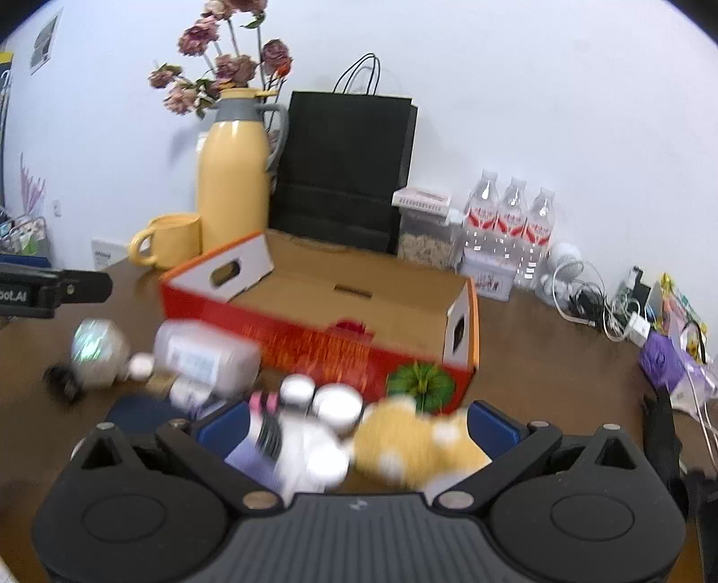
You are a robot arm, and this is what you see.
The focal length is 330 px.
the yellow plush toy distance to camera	210 mm
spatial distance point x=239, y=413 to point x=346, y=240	560 mm
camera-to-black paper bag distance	586 mm
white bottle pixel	x=202, y=354
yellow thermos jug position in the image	x=234, y=175
